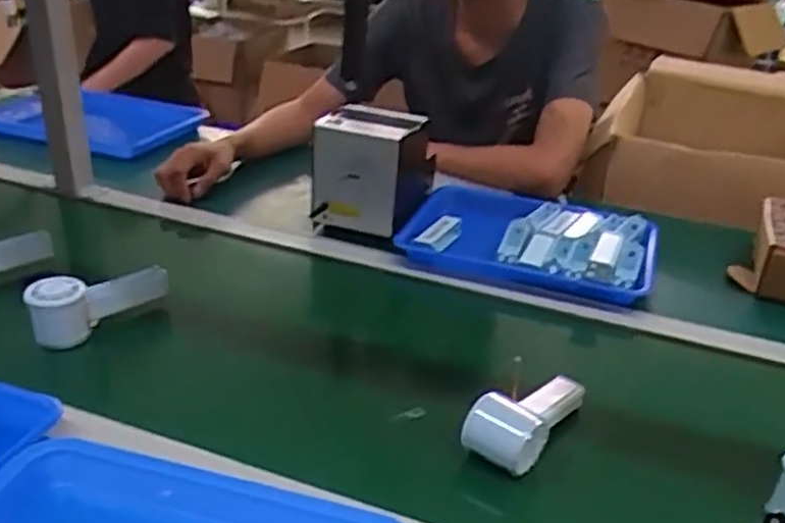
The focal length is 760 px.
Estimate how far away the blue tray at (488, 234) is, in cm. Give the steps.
Edges: (400, 229), (655, 274)
Physical span ≈ 35.9 cm
Apparent span = √((655 − 400)² + (274 − 229)²) = 259 px
Depth = focal length × physical span ÷ apparent span = 760 × 35.9 ÷ 259 = 105.3 cm
